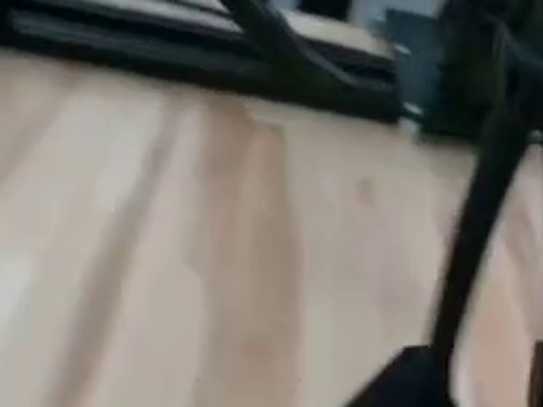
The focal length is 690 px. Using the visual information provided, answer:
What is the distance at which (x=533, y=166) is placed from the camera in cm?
54.0

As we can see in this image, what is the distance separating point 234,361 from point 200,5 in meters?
0.387

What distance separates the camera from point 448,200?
0.482 meters

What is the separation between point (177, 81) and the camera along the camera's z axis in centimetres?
55.8

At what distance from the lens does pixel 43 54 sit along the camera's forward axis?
55.5 cm

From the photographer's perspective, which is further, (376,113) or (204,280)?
(376,113)

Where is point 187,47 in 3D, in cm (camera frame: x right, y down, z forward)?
(-6.1, -12.0, 57.2)

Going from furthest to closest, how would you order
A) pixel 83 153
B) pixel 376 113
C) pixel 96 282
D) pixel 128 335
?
pixel 376 113 > pixel 83 153 > pixel 96 282 > pixel 128 335

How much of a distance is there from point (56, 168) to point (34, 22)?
0.545ft

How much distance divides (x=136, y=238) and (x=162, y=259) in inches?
0.88

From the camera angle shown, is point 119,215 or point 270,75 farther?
point 270,75

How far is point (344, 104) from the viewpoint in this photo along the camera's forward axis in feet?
1.820

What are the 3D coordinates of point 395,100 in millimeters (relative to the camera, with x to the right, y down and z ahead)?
(100, -82, 550)

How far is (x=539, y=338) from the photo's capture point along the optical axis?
0.379 metres

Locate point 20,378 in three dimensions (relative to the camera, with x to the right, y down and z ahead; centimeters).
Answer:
(-10.6, 7.6, 31.9)

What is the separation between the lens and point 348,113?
55.7 cm

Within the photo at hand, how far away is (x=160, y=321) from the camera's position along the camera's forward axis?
1.165 ft

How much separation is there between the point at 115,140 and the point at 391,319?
0.221 meters

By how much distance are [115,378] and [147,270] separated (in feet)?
0.244

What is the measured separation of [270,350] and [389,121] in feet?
0.883

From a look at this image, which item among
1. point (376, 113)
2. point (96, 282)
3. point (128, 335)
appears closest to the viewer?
point (128, 335)

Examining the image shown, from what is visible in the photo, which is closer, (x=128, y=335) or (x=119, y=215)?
(x=128, y=335)

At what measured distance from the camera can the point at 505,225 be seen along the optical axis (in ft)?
1.530
